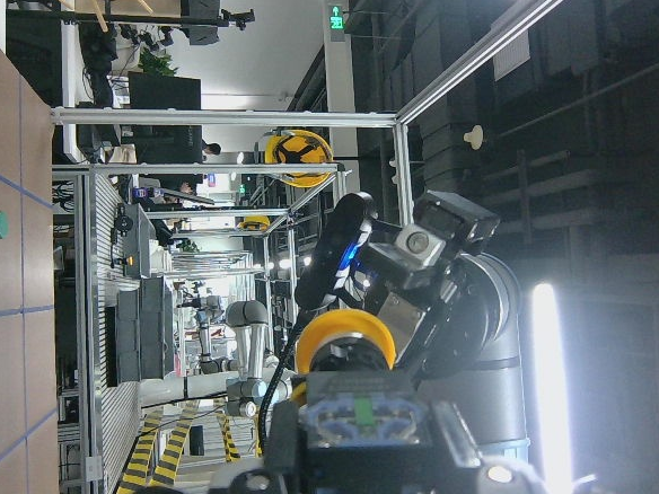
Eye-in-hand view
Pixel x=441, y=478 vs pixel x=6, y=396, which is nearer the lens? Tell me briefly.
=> I'd say pixel x=441, y=478.
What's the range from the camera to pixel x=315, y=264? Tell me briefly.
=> About 35.0cm.
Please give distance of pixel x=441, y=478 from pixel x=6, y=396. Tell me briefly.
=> It's about 95.8cm.
